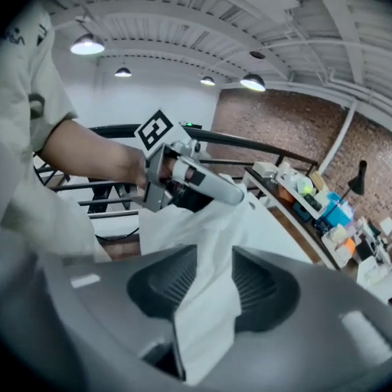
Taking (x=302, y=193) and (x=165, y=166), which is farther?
(x=302, y=193)

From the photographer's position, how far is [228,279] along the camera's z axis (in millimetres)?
294

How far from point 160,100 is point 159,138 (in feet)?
18.986

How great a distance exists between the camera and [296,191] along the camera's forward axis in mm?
596

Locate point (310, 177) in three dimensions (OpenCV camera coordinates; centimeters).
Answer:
(103.7, -16.4, 74.0)

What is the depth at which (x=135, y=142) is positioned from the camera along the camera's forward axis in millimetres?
4506

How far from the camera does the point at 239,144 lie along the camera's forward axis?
860 millimetres

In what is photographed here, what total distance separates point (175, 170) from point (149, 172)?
0.037 meters

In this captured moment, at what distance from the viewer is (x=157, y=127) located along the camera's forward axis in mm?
147

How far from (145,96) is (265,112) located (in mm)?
4668

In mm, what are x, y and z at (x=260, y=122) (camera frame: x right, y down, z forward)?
(1953, -2290, 2833)

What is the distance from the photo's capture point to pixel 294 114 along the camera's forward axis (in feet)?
5.973

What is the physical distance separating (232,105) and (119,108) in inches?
188.80

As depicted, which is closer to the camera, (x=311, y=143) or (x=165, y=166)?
(x=165, y=166)

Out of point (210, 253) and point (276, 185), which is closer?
point (210, 253)

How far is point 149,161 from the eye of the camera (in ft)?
0.505

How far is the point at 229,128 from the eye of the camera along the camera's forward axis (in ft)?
14.063
